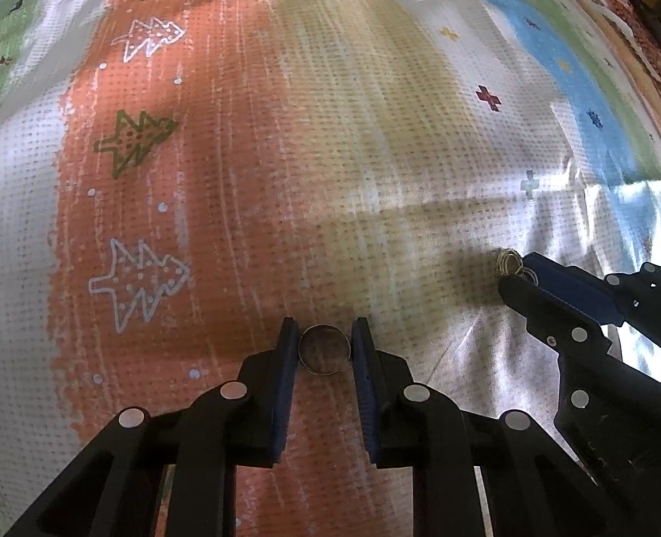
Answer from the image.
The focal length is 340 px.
- i need the depth for the point at (337, 202)
(1) 13.3 cm (2) 22.7 cm (3) 7.8 cm (4) 4.6 cm
- (1)
- How far back from the lens is the point at (550, 367)?
(1) 8.0 cm (2) 13.7 cm
- (2)
- In terms of distance to the camera, which is greater: the point at (536, 432) or the point at (100, 360)?
(1) the point at (536, 432) (2) the point at (100, 360)
- (2)
- Tell me the distance from the camera to the point at (141, 77).
(1) 3.3 cm (2) 13.0 cm (3) 6.6 cm
- (2)
- Tell me the distance from the camera to the point at (338, 529).
(1) 10.4 cm (2) 19.7 cm
- (1)
